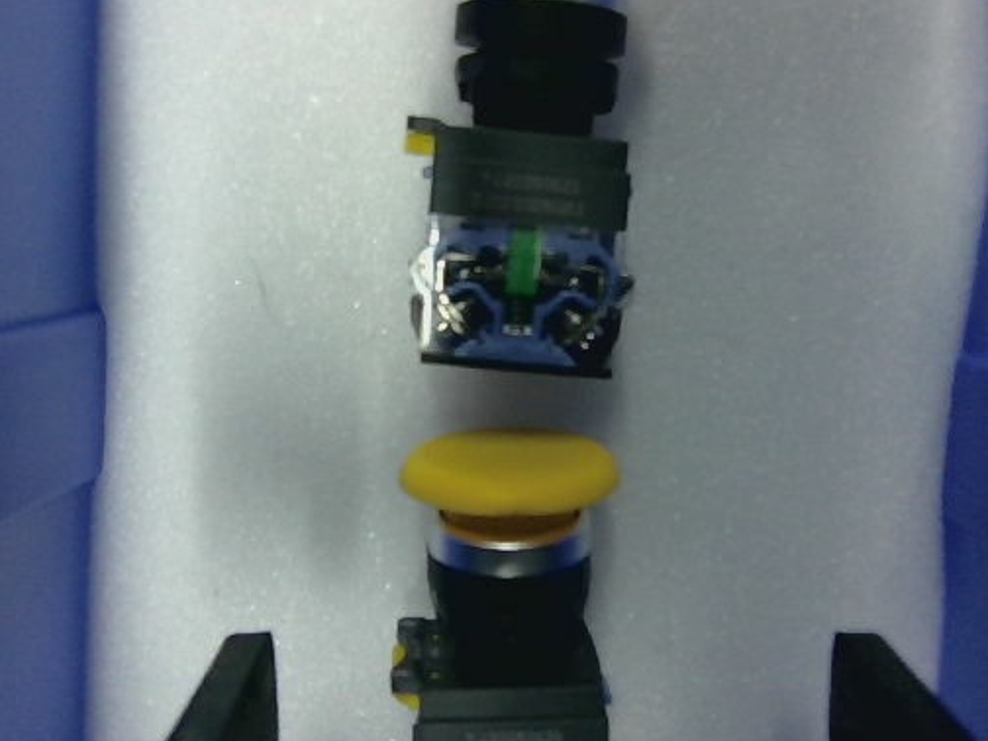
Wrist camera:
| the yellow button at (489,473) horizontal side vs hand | left |
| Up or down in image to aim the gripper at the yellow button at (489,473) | up |
